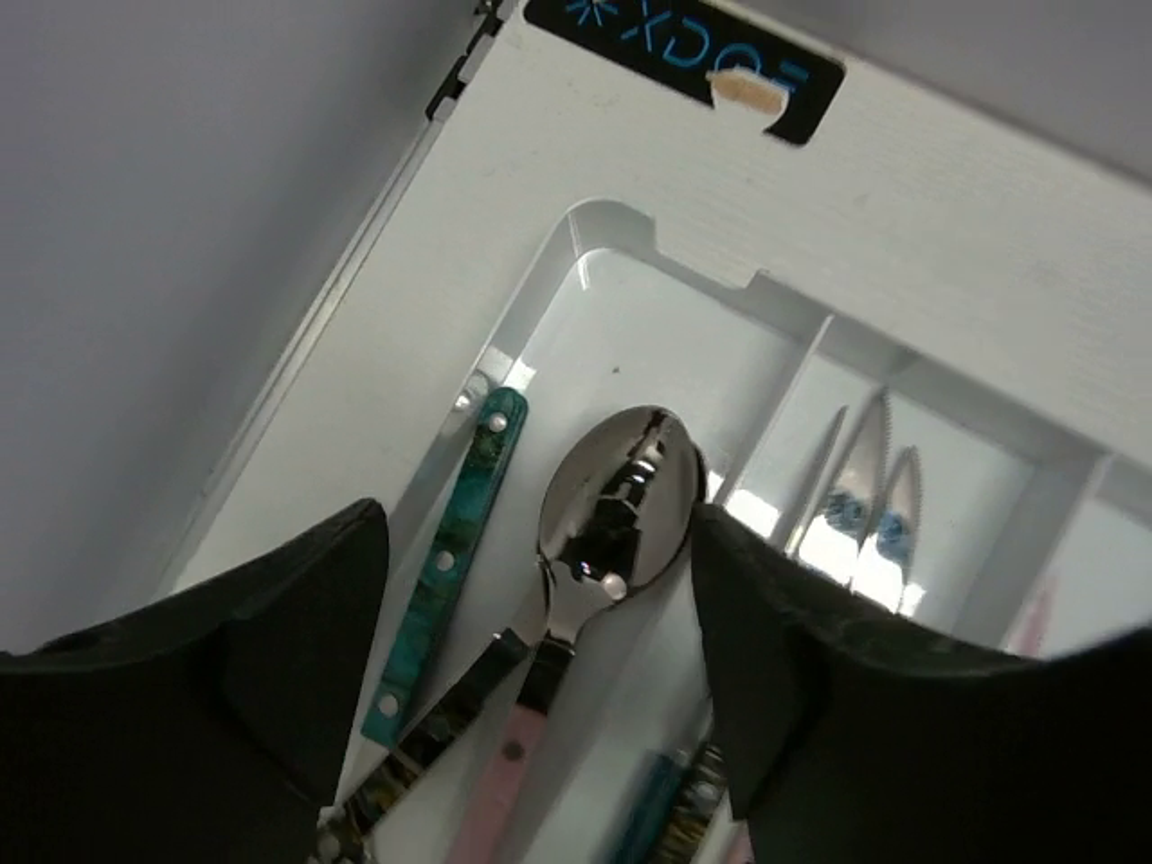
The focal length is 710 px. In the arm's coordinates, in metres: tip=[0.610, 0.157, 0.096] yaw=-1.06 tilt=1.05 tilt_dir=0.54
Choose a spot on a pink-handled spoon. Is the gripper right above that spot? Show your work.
Pink-handled spoon: at (621, 495)
Going straight down, the gripper lands at: (554, 527)
Offset right in the image ≈ 0.019 m
Offset up in the image ≈ 0.009 m
Image right, in the arm's axes = (cos(yaw), sin(yaw)) = (cos(-1.06), sin(-1.06)) = (0.489, -0.872)
Image up, in the arm's axes = (-sin(yaw), cos(yaw)) = (0.872, 0.489)
Move = offset right * image right + offset up * image up = 0.019 * (0.489, -0.872) + 0.009 * (0.872, 0.489) = (0.017, -0.012) m
New position = tip + move = (0.610, 0.157) + (0.017, -0.012) = (0.627, 0.145) m
Distance to move = sqrt(0.017^2 + (-0.012)^2) = 0.021 m
Lined up (within 0.02 m)? 0.021 >= 0.02, so no
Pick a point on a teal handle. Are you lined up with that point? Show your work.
Teal handle: at (459, 548)
Going straight down, the gripper lands at: (554, 527)
Offset right in the image ≈ -0.031 m
Offset up in the image ≈ -0.006 m
Image right, in the arm's axes = (cos(yaw), sin(yaw)) = (cos(-1.06), sin(-1.06)) = (0.489, -0.872)
Image up, in the arm's axes = (-sin(yaw), cos(yaw)) = (0.872, 0.489)
Move = offset right * image right + offset up * image up = -0.031 * (0.489, -0.872) + (-0.006) * (0.872, 0.489) = (-0.020, 0.024) m
New position = tip + move = (0.610, 0.157) + (-0.020, 0.024) = (0.590, 0.181) m
Distance to move = sqrt((-0.020)^2 + 0.024^2) = 0.031 m
Lined up (within 0.02 m)? 0.031 >= 0.02, so no
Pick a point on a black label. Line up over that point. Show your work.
Black label: at (686, 63)
Going straight down, the gripper lands at: (554, 527)
Offset right in the image ≈ 0.043 m
Offset up in the image ≈ 0.158 m
Image right, in the arm's axes = (cos(yaw), sin(yaw)) = (cos(-1.06), sin(-1.06)) = (0.489, -0.872)
Image up, in the arm's axes = (-sin(yaw), cos(yaw)) = (0.872, 0.489)
Move = offset right * image right + offset up * image up = 0.043 * (0.489, -0.872) + 0.158 * (0.872, 0.489) = (0.159, 0.040) m
New position = tip + move = (0.610, 0.157) + (0.159, 0.040) = (0.769, 0.197) m
Distance to move = sqrt(0.159^2 + 0.040^2) = 0.164 m
Lined up already (within 0.02 m)? 0.164 >= 0.02, so no
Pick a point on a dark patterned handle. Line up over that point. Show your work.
Dark patterned handle: at (432, 738)
Going straight down, the gripper lands at: (554, 527)
Offset right in the image ≈ -0.036 m
Offset up in the image ≈ -0.061 m
Image right, in the arm's axes = (cos(yaw), sin(yaw)) = (cos(-1.06), sin(-1.06)) = (0.489, -0.872)
Image up, in the arm's axes = (-sin(yaw), cos(yaw)) = (0.872, 0.489)
Move = offset right * image right + offset up * image up = -0.036 * (0.489, -0.872) + (-0.061) * (0.872, 0.489) = (-0.071, 0.002) m
New position = tip + move = (0.610, 0.157) + (-0.071, 0.002) = (0.539, 0.159) m
Distance to move = sqrt((-0.071)^2 + 0.002^2) = 0.071 m
Lined up already (within 0.02 m)? 0.071 >= 0.02, so no
